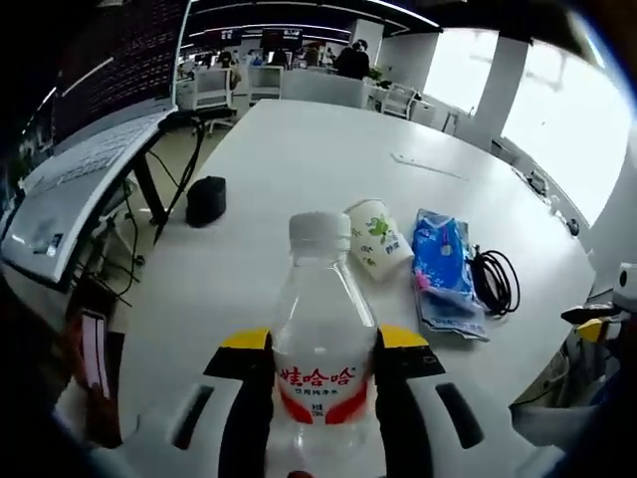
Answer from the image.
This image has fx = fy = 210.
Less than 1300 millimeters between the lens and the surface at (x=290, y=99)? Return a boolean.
true
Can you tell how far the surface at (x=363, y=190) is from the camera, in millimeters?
367 millimeters
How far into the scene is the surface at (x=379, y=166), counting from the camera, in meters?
0.451 meters
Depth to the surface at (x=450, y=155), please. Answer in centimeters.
66.9 centimeters
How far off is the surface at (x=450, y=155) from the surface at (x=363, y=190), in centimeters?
56.7 centimeters
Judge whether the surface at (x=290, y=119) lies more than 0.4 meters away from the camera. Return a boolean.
true
